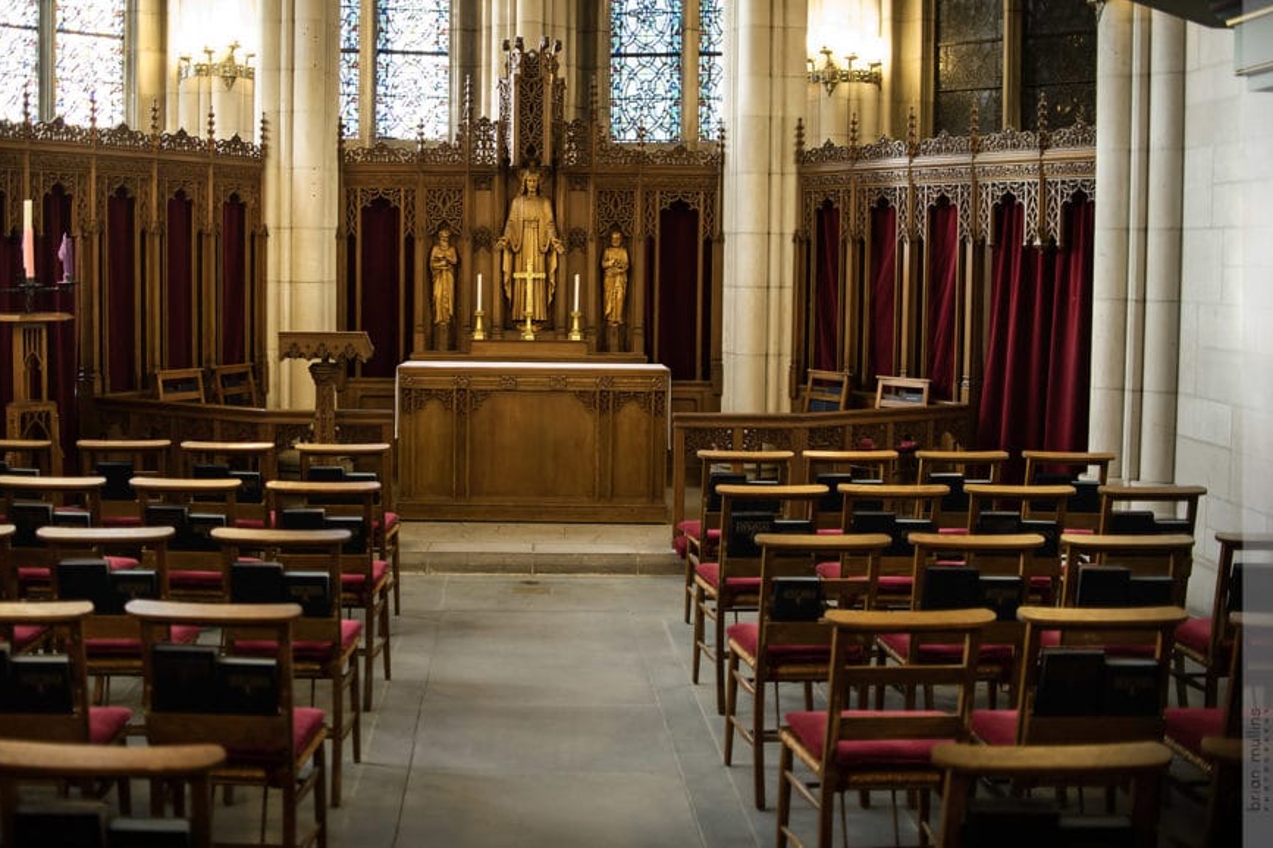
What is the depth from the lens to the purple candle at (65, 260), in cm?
1073.4
